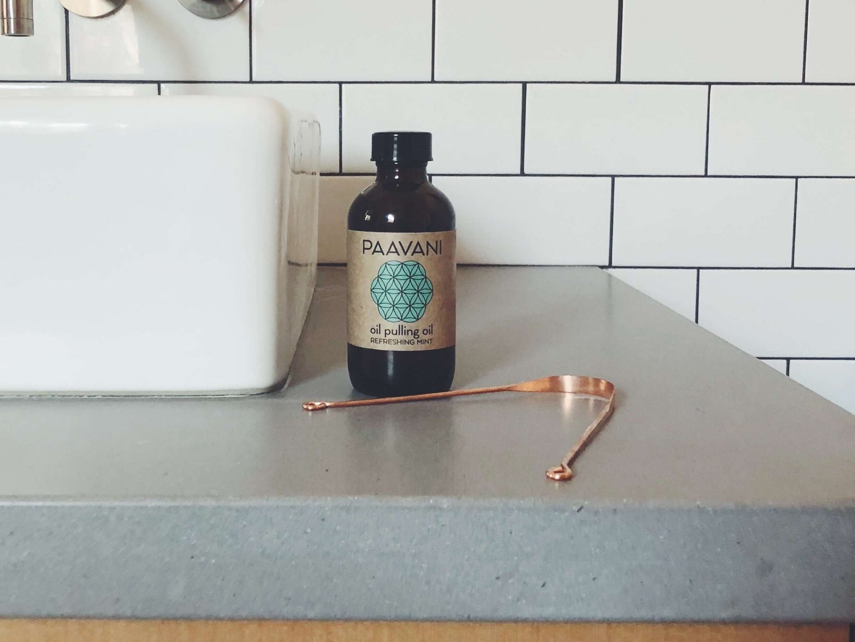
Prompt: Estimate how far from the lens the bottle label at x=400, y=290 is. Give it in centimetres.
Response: Approx. 52.2 centimetres

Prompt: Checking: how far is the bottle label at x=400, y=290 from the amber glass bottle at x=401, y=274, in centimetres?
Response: Approx. 0.7 centimetres

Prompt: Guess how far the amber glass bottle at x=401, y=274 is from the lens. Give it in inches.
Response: Approx. 20.5 inches

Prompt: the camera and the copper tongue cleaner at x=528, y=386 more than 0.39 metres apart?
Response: Yes

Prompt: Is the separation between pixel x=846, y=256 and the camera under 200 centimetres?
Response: Yes

